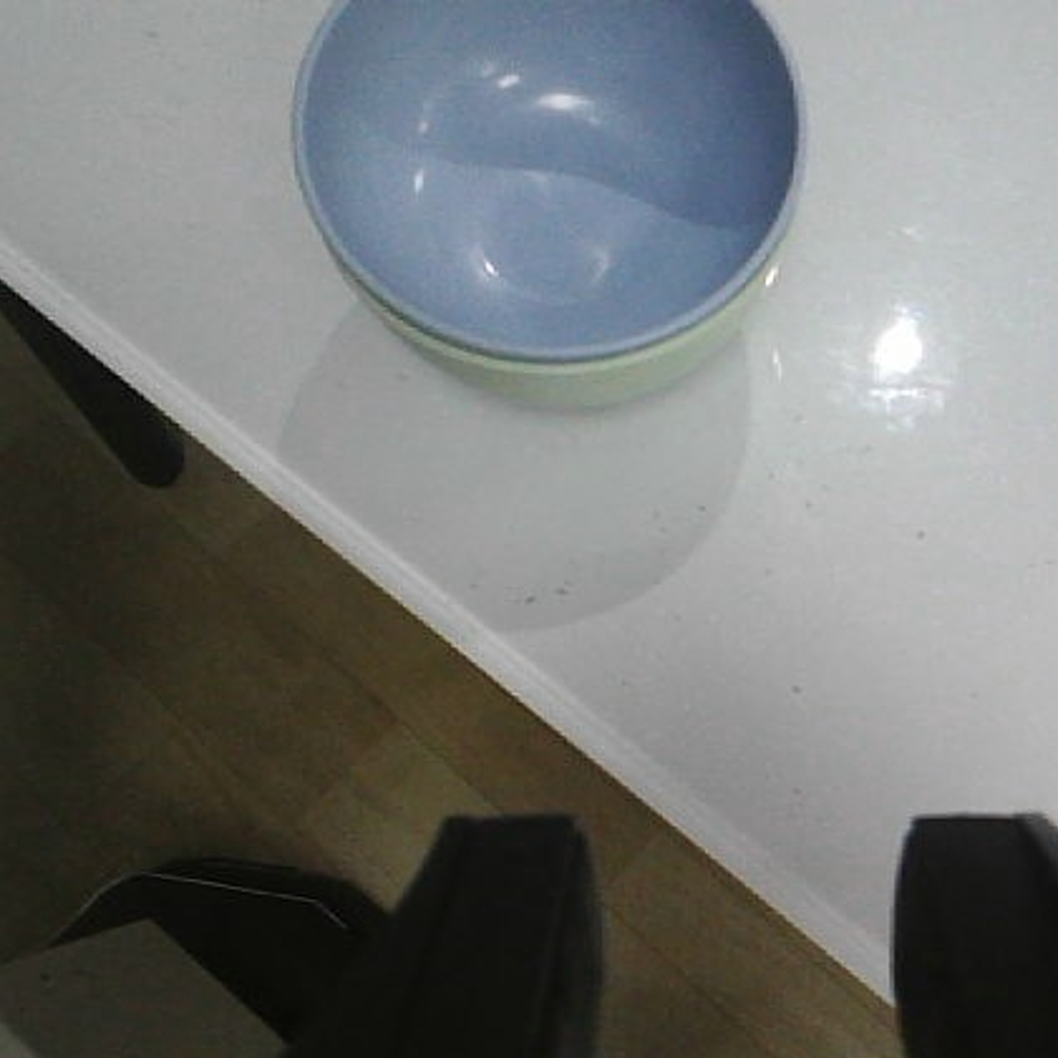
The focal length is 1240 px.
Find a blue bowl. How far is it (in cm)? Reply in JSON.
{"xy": [542, 177], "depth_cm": 39.0}
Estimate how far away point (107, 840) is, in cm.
109.7
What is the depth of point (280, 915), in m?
0.97
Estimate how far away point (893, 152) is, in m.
0.42
